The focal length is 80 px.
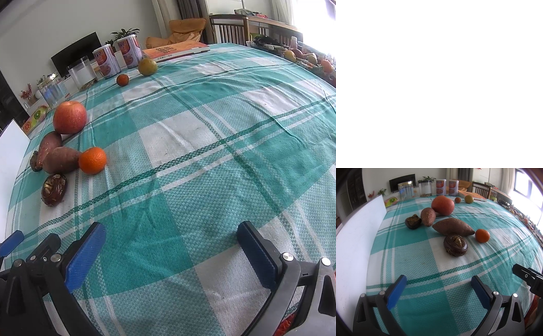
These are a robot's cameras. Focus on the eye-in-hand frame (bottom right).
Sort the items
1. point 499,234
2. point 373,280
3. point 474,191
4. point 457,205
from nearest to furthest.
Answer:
point 373,280
point 499,234
point 457,205
point 474,191

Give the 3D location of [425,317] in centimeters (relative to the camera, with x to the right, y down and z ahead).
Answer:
(-1.7, 8.2, 7.8)

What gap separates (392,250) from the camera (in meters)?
0.144

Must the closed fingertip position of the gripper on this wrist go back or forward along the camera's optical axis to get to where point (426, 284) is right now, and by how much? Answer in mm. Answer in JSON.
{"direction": "back", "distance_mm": 23}

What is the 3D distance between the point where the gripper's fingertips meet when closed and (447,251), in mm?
41

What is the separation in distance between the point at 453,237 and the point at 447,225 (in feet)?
0.094

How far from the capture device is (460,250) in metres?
0.123

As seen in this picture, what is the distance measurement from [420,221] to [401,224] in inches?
2.62

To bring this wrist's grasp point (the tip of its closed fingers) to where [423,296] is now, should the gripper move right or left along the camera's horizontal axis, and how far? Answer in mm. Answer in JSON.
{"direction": "left", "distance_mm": 20}

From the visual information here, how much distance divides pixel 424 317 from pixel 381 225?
0.949ft

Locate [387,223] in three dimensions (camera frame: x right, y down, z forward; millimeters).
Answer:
(-174, -101, 215)

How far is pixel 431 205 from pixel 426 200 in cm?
21.5

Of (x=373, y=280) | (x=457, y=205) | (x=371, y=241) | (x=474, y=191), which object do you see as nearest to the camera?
(x=373, y=280)

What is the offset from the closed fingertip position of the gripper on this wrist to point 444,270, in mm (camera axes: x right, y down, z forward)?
(9, -9, -12)

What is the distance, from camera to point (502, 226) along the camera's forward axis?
219 millimetres

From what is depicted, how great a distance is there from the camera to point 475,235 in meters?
0.157

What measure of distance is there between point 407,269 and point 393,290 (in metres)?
0.052

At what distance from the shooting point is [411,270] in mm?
120

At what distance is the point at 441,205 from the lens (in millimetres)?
187

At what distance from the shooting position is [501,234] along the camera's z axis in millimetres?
182

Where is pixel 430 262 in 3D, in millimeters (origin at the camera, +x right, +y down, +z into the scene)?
(-13, 15, 128)

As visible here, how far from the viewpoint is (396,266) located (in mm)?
123

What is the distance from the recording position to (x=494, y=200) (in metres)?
1.369

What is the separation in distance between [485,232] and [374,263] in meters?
0.237

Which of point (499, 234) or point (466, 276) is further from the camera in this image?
point (499, 234)

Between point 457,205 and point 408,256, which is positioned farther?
point 457,205

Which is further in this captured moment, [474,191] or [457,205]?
[474,191]
